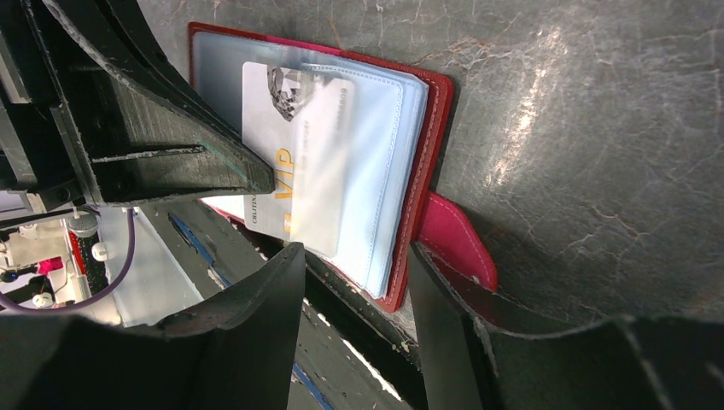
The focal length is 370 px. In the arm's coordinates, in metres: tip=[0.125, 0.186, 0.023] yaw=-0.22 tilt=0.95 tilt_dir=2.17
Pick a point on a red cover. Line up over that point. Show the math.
Red cover: pixel (446, 225)
Going straight down, the gripper lands at: (373, 242)
Gap right in the picture ≈ 0.031 m
Gap up in the picture ≈ 0.013 m
Picture right, in the arm's axes = (cos(yaw), sin(yaw)) = (cos(-0.22), sin(-0.22)) = (0.976, -0.218)
Picture up, in the arm's axes = (-sin(yaw), cos(yaw)) = (0.218, 0.976)
Move = gap right × picture right + gap up × picture up = 0.031 × (0.976, -0.218) + 0.013 × (0.218, 0.976) = (0.033, 0.006) m
Goal = tip + move = (0.125, 0.186) + (0.033, 0.006) = (0.158, 0.192) m
Length of the move = √(0.033² + 0.006²) = 0.034 m
Lined up already (within 0.02 m)? 0.034 ≥ 0.02, so no
